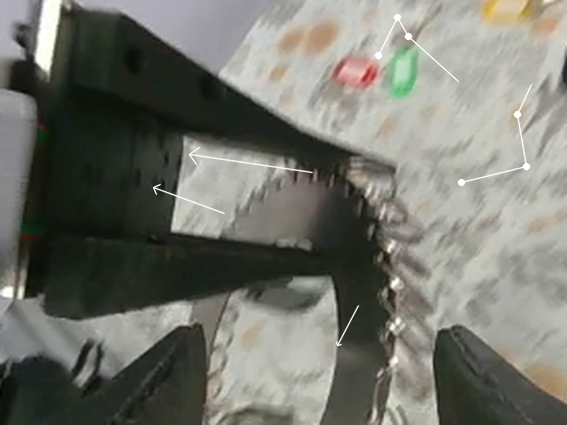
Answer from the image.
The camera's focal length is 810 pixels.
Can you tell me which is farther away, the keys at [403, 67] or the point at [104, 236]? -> the keys at [403, 67]
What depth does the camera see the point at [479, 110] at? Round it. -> about 61 centimeters
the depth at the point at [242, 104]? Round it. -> about 25 centimeters
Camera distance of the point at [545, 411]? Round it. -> about 10 centimeters
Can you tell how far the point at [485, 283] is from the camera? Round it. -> about 54 centimeters
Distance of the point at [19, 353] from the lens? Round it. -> about 84 centimeters
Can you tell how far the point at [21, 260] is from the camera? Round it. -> about 21 centimeters
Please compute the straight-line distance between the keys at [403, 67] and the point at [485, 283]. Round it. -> about 23 centimeters
